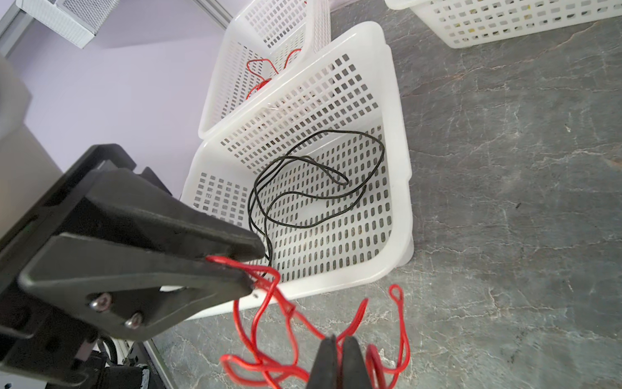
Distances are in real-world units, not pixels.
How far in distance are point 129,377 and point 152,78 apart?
0.62 metres

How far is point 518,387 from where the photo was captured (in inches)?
7.42

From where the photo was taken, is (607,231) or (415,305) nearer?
(607,231)

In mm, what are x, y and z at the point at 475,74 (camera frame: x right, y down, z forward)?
(189, -128, 305)

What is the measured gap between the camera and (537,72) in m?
0.26

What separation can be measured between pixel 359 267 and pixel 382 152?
18.0 cm

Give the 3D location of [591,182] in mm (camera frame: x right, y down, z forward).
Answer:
(219, -9, 200)

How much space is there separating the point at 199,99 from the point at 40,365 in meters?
0.78

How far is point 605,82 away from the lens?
217 mm

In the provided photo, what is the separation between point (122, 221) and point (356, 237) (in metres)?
0.23

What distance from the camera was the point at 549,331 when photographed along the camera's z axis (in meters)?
0.19

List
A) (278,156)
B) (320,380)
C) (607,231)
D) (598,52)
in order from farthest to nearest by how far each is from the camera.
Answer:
(278,156), (598,52), (607,231), (320,380)

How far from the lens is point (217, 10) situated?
79.8cm

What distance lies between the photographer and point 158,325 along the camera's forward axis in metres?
0.15

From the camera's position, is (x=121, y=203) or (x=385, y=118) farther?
(x=385, y=118)

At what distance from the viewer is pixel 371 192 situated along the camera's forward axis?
0.33 m

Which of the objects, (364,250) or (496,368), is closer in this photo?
(496,368)

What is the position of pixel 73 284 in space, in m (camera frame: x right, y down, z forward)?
(-0.091, 0.033, 0.118)

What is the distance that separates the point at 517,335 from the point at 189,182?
0.44 m

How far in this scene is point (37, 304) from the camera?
124mm

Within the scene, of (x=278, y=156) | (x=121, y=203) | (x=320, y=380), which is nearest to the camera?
(x=320, y=380)

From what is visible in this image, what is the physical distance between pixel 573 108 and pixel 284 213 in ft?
1.15

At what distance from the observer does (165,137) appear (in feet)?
2.58
